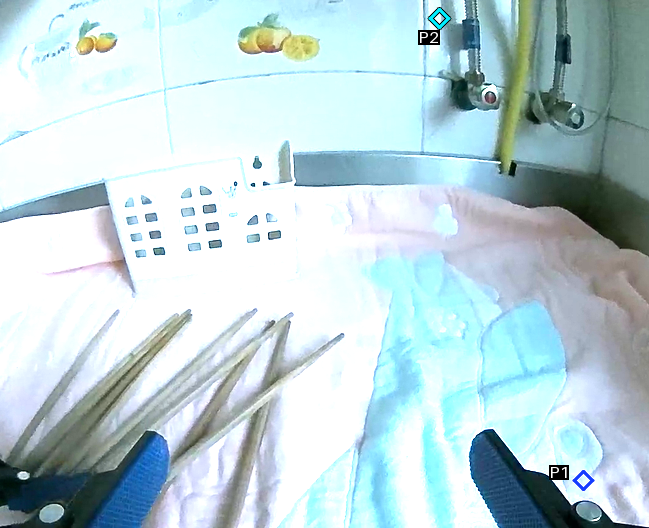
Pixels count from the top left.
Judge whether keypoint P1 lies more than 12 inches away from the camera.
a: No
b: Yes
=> a: No
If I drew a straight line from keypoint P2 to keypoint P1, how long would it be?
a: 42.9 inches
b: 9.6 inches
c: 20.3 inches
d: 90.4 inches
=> c: 20.3 inches
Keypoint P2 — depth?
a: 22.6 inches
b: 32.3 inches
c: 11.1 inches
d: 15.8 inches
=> d: 15.8 inches
